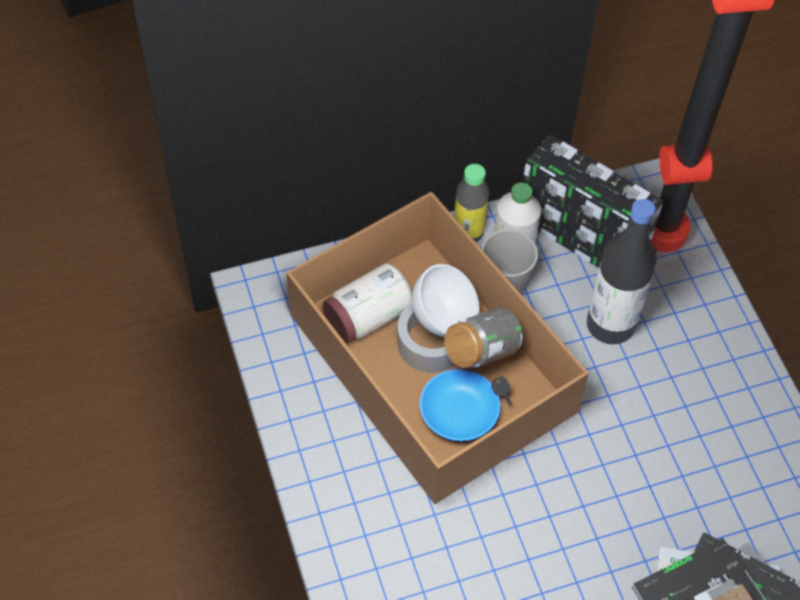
How far away from the viewer does the point at 71,92 sit? Use a full sentence.

The camera sees the point at 71,92 at a depth of 3.20 meters.

Please report the distance between the lens and the box near 581,199. Use a full sentence.

In camera coordinates, the box near 581,199 has a depth of 2.09 meters.

What depth does the camera see the jar near 483,338 at? Use a full sentence.

The jar near 483,338 lies at roughly 1.96 meters from the camera.

